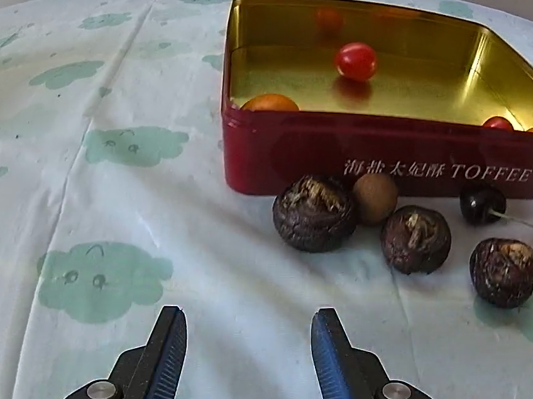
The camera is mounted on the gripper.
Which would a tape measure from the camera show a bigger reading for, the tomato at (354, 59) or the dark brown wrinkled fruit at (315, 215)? The tomato
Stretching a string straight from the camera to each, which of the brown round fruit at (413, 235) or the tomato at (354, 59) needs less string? The brown round fruit
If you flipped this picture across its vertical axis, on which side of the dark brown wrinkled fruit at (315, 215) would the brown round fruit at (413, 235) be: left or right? Left
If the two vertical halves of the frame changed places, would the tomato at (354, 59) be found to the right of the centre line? No
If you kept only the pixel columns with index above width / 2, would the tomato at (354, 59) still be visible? Yes
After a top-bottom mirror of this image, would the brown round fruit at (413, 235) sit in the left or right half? Right
